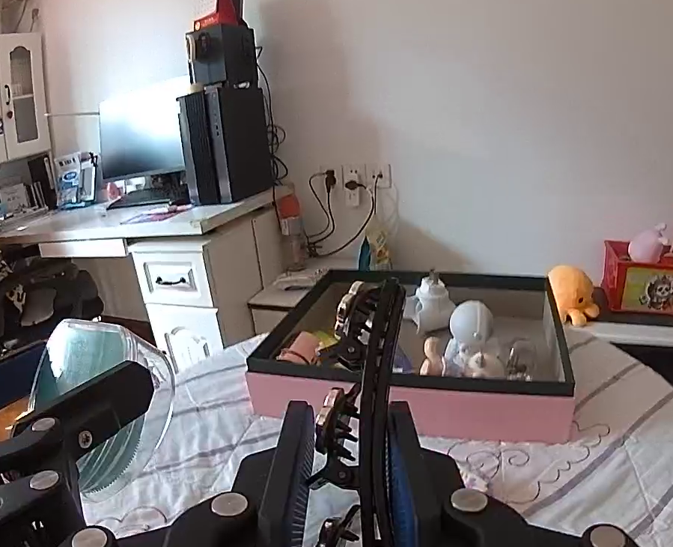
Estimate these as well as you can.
pixel (x=641, y=76) depth from viewpoint	1120 millimetres
pixel (x=275, y=131) depth from viewpoint	1636 millimetres
pixel (x=662, y=160) depth from viewpoint	1175 millimetres
pixel (x=455, y=234) depth from viewpoint	1518 millimetres
pixel (x=407, y=261) depth from viewpoint	1614 millimetres
pixel (x=597, y=42) depth from viewpoint	1144 millimetres
d(pixel (x=597, y=42), pixel (x=455, y=234))	816 millimetres
pixel (x=250, y=497) distance from lens	80 millimetres
